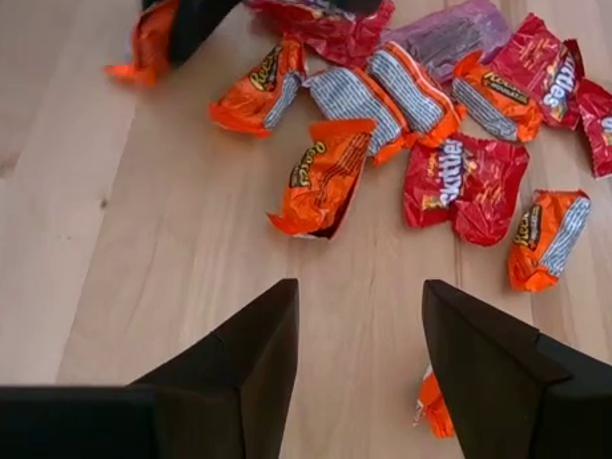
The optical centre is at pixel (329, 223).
Please report the offset of the pinkish-mauve pack from the fingertips as a signed x, y, z triple in cm along the camera axes x right, y up, z backward.

(8.9, 16.0, -20.0)

